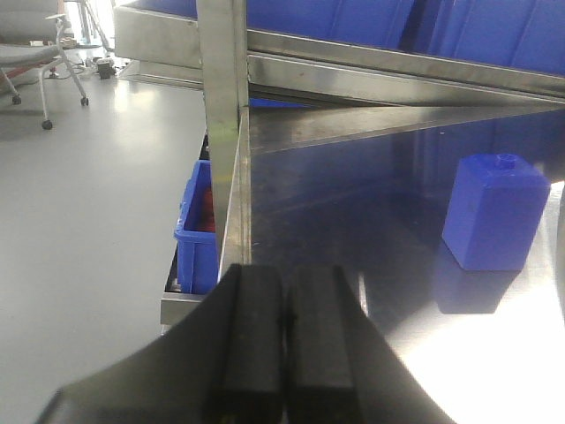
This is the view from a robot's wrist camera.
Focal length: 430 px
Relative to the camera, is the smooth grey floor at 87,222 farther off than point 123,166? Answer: nope
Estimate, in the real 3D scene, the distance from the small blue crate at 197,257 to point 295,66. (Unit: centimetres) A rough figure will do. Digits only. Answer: 47
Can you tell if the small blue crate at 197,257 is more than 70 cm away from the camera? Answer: yep
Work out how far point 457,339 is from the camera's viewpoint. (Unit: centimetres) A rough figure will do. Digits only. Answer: 24
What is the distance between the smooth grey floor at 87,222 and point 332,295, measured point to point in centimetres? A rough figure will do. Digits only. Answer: 190
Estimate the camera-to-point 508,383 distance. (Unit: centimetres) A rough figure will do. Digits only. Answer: 22
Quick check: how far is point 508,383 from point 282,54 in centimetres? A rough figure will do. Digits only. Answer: 50
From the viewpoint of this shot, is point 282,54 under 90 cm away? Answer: yep
